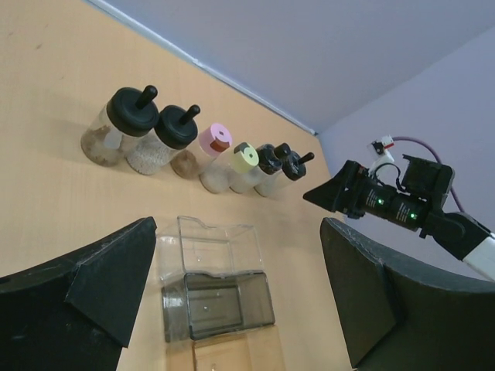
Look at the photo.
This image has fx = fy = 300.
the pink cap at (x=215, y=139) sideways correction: left by 5 cm
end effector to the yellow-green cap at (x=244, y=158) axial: 28 cm
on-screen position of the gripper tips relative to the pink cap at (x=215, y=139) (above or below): below
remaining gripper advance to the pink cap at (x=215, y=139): 28 cm
